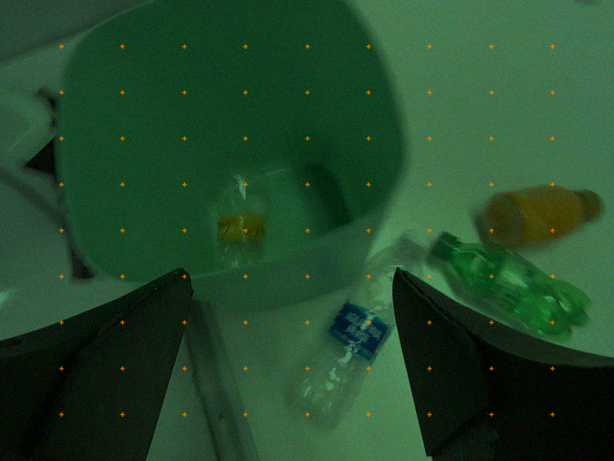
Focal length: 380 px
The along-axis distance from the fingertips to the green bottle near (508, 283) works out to 11.8 centimetres.
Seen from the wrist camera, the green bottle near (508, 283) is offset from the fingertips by 20.7 centimetres right.
